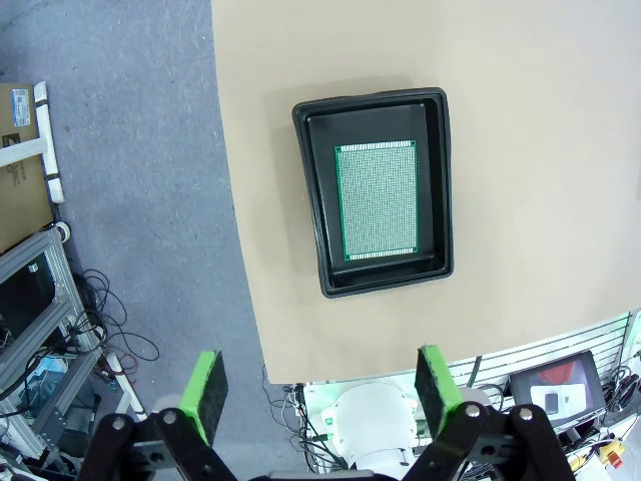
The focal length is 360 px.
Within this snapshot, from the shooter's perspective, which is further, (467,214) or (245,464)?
(245,464)

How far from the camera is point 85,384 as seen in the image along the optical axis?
1515 millimetres

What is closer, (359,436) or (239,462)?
(359,436)

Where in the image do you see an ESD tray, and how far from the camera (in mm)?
(441, 191), 336 mm

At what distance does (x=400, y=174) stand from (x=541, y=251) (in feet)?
0.710

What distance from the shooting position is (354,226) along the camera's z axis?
0.365 metres

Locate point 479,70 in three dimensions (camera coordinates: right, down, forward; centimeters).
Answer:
(16.0, -17.5, 31.1)

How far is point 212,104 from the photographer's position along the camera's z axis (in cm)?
109.9

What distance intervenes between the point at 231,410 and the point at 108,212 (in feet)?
3.608

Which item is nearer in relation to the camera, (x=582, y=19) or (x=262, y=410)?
(x=582, y=19)

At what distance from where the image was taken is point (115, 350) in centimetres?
146.5

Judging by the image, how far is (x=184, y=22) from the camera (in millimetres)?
981

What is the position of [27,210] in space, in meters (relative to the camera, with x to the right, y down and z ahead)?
(-1.073, -0.124, 1.004)

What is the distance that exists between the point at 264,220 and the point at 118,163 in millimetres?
1076

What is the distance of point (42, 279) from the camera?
1.058m

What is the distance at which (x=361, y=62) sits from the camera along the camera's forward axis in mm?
305

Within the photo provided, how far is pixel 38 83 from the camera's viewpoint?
0.983m

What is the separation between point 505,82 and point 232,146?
0.286 m
